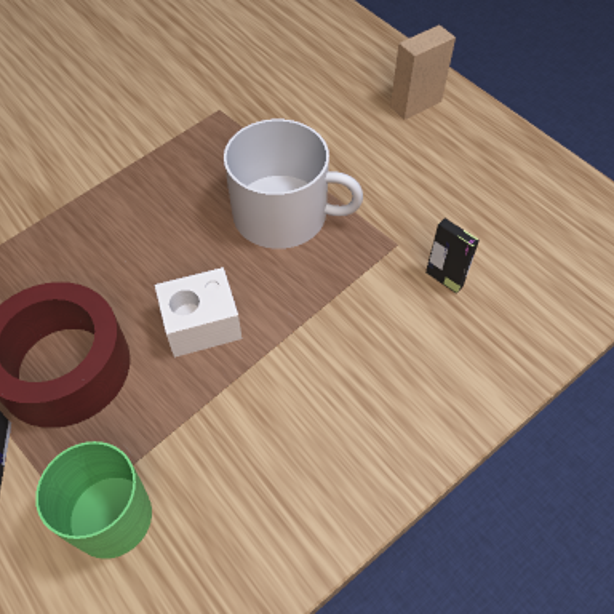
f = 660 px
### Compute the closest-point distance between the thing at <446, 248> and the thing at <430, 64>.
7.9in.

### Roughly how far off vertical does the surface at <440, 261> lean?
0°.

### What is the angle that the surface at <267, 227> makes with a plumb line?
1°.

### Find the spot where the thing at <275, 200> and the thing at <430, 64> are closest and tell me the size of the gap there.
5.6in.

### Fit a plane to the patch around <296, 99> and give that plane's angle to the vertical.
90°.

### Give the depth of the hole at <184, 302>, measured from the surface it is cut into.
0.9in.

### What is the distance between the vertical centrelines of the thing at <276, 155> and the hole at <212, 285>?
5.1in.

